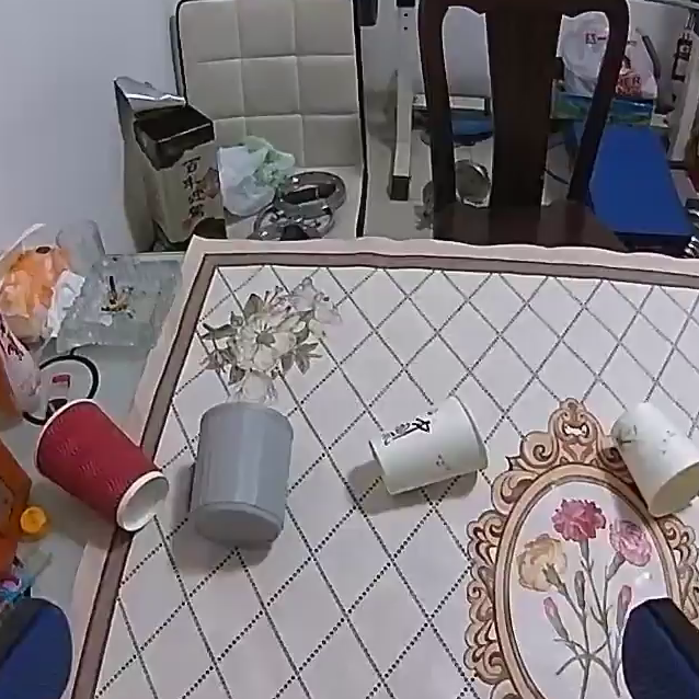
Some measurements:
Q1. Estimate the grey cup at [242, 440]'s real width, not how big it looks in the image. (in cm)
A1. 7.7 cm

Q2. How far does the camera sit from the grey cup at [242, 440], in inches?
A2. 21.8 in

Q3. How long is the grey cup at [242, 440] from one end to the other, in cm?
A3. 12.0 cm

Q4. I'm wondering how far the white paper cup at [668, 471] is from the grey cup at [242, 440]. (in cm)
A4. 36.2 cm

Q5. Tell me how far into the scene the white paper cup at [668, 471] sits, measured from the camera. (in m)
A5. 0.523 m

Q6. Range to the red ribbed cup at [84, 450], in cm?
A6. 56.2 cm

